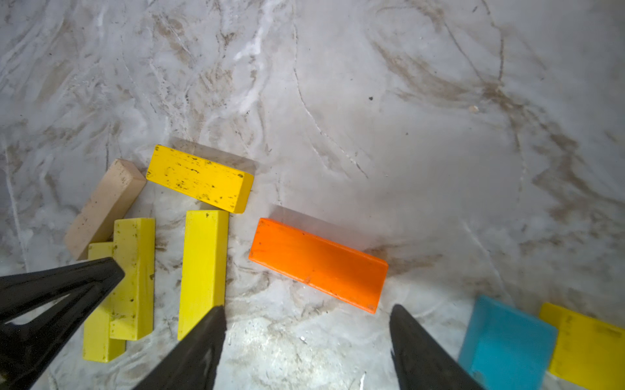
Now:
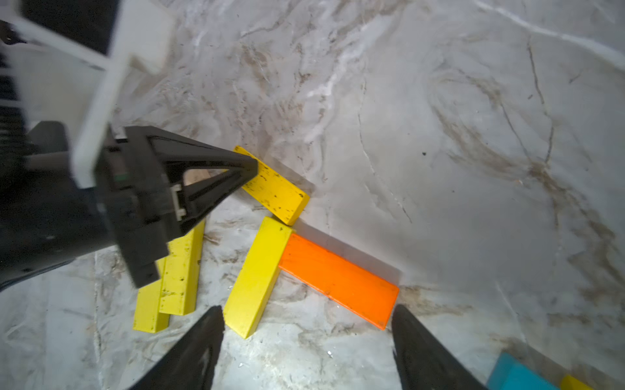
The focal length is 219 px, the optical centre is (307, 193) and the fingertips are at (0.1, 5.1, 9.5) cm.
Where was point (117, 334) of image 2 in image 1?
[74, 374]
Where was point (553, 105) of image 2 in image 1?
[499, 13]
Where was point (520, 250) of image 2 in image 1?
[484, 183]
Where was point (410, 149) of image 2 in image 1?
[355, 96]
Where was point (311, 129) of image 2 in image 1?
[246, 97]
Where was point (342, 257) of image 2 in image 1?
[304, 232]
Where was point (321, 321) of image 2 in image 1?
[289, 307]
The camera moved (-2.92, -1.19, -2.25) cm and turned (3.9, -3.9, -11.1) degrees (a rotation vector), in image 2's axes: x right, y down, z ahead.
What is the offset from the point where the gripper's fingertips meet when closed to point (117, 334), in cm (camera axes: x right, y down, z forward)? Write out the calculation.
Match in image 1: (74, 374)
Lens distortion: small
With the camera's turn undone = (74, 374) rotated by (-3.9, 3.9, 11.1) degrees = (63, 339)
Parallax in x = 63 − 117 = -54 px
Pixels from centre = 63 − 307 = -244 px
Depth = (focal length × move right − pixels from centre × move ahead) ÷ parallax = (219 × (-2.92) − (-244) × (-2.25)) ÷ (-54) = (-639.48 − 549) ÷ (-54) = -1188.48 ÷ (-54) = 22.0 cm
Right of the camera ≈ -19.2 cm
Down from the camera ≈ 13.3 cm
From the fingertips = (right, down, depth) − fingertips = (-19.2, 13.3, 22.0) − (0.1, 5.1, 9.5) = (-19.3, 8.2, 12.5) cm
If I closed now, would that point be between the fingertips? no
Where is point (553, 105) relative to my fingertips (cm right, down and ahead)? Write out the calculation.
Match in image 1: (499, 13)
Lens distortion: small, but non-square pixels can throw off triangulation
Depth by eye ≈ 16.1 cm
Right of the camera ≈ 18.1 cm
Down from the camera ≈ -6.1 cm
From the fingertips = (right, down, depth) − fingertips = (18.1, -6.1, 16.1) − (0.1, 5.1, 9.5) = (18.0, -11.2, 6.6) cm
If I closed now, would that point be between the fingertips? no
